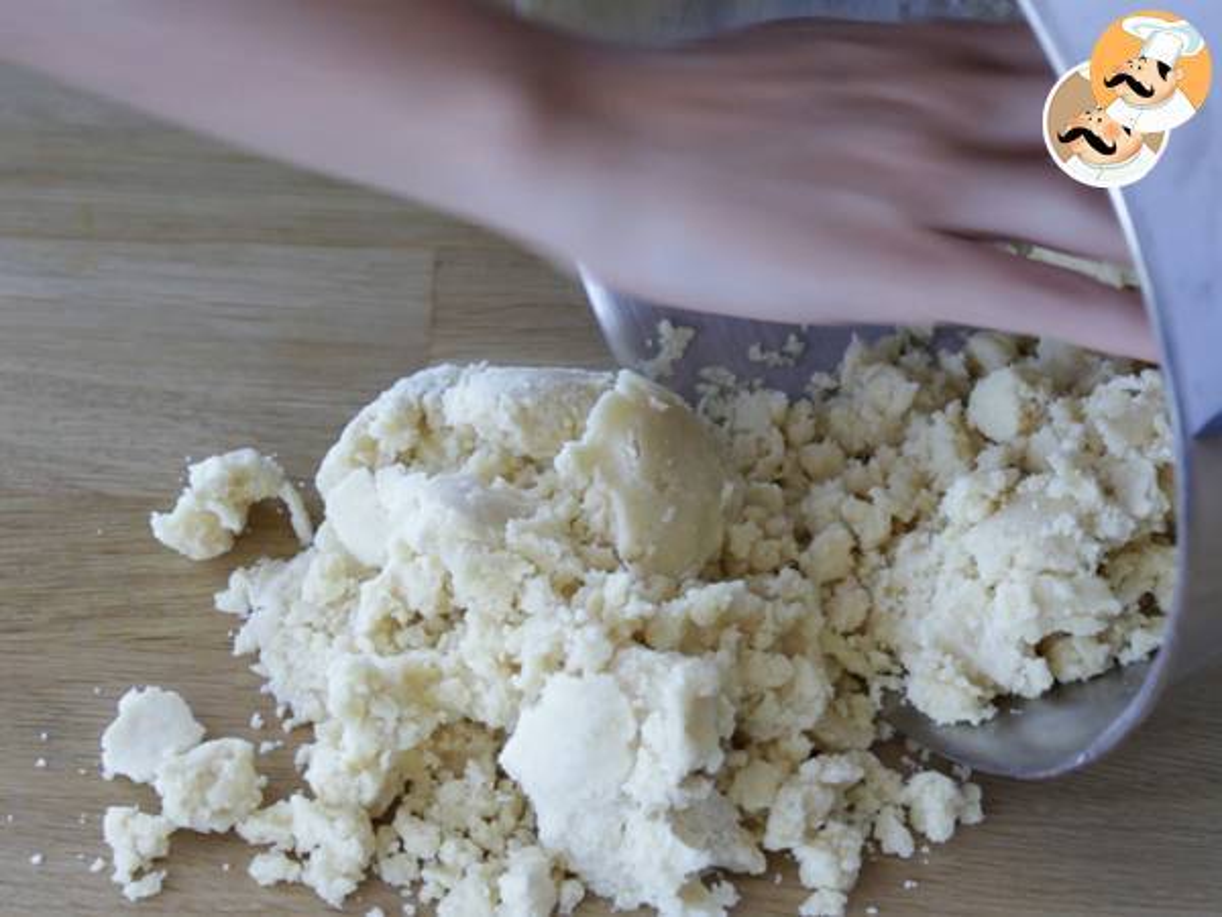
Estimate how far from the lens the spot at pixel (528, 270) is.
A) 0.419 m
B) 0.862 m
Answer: B
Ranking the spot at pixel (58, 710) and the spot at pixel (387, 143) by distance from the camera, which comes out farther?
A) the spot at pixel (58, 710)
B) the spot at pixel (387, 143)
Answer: A
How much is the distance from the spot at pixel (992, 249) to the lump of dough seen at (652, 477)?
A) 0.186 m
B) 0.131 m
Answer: B
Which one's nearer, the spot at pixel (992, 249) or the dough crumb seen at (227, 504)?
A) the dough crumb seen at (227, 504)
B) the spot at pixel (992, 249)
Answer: B
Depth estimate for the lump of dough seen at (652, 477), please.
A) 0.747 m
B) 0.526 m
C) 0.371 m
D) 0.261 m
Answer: A
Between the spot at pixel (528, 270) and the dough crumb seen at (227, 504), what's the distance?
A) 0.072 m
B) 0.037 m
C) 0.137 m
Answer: C
